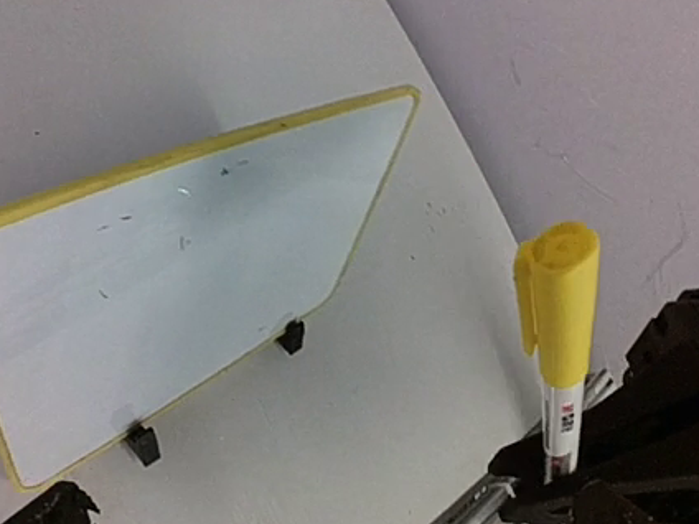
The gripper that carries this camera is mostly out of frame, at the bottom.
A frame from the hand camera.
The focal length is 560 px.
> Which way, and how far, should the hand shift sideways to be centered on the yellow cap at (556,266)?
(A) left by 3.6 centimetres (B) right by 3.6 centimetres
(B)
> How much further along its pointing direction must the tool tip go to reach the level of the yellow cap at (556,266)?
1.4 centimetres
